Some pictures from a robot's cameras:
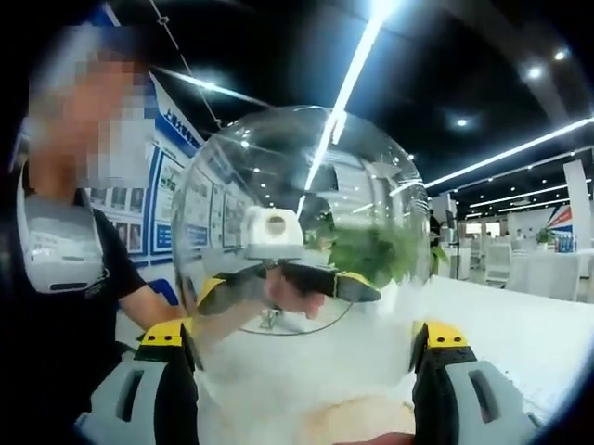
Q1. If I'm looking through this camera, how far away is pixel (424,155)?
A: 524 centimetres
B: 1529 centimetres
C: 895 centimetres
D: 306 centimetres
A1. D: 306 centimetres

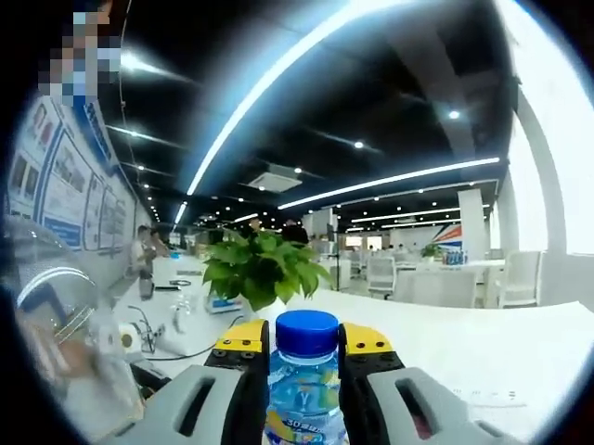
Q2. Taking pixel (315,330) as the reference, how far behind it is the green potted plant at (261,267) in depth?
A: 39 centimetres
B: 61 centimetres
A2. A: 39 centimetres

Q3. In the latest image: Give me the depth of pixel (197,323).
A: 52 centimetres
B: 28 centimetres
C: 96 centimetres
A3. A: 52 centimetres

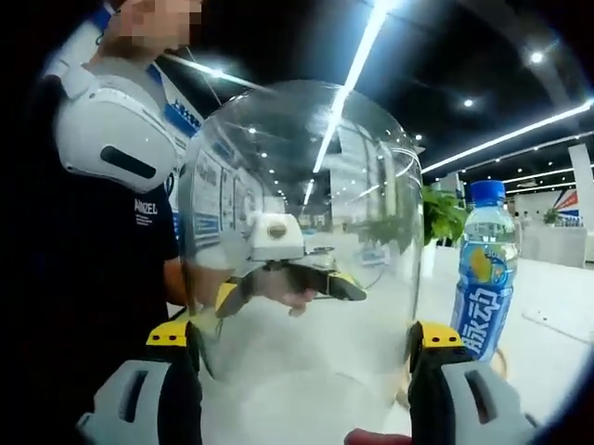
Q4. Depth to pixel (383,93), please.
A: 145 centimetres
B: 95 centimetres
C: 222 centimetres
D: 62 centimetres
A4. C: 222 centimetres

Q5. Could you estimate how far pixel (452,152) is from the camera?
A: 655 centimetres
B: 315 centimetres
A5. B: 315 centimetres

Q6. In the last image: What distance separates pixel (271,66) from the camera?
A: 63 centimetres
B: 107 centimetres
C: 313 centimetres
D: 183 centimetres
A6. D: 183 centimetres

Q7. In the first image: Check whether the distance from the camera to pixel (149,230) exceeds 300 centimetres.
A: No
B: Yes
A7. A: No

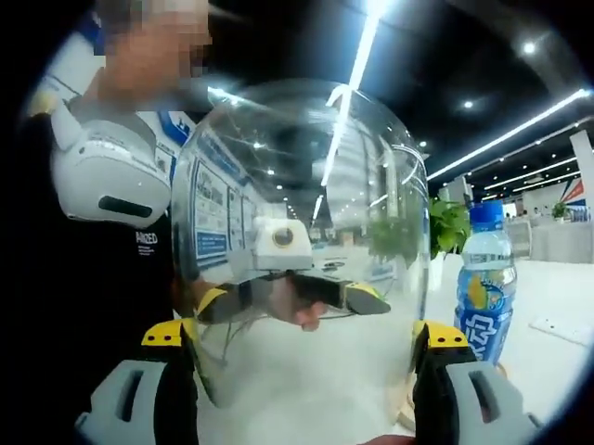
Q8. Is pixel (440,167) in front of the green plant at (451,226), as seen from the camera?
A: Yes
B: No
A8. B: No

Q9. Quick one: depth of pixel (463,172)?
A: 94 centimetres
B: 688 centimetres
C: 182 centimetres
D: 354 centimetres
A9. D: 354 centimetres

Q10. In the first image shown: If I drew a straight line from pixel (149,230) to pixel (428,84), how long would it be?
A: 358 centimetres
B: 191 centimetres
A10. A: 358 centimetres

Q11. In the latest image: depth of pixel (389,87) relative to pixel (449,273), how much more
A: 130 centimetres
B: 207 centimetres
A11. A: 130 centimetres

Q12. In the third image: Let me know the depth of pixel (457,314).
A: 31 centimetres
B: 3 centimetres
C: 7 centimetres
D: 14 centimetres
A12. D: 14 centimetres

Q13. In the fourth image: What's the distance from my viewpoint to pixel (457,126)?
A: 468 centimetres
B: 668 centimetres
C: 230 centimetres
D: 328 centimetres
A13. C: 230 centimetres

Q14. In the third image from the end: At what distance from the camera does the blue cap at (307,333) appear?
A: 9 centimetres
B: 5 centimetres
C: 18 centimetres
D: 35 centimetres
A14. A: 9 centimetres

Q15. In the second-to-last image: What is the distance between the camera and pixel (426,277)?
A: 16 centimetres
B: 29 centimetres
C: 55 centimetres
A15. C: 55 centimetres

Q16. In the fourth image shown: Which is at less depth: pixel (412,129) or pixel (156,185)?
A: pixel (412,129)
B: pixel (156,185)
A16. B: pixel (156,185)

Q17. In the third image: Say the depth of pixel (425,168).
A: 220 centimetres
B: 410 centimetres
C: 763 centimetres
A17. B: 410 centimetres

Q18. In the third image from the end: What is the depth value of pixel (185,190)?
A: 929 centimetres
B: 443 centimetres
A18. B: 443 centimetres

